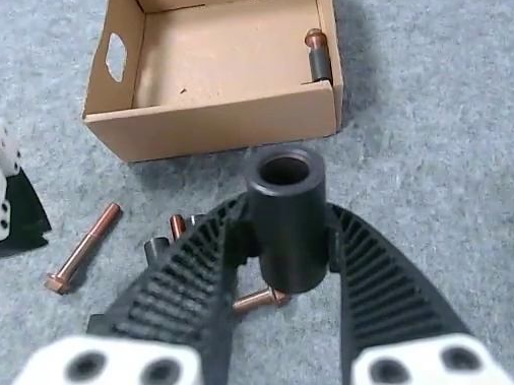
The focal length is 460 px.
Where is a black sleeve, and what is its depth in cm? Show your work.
Position in the image: (287, 216)
Edges: (251, 222), (327, 218)
Size in the image = √((327 - 251)² + (222 - 218)²) = 76 px
Real size ≈ 2.0 cm
Distance from the camera = focal length · real size / size in the image = 460 · 2.0 / 76 = 12.1 cm
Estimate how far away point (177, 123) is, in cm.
34.7
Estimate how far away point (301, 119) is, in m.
0.358
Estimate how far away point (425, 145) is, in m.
0.370
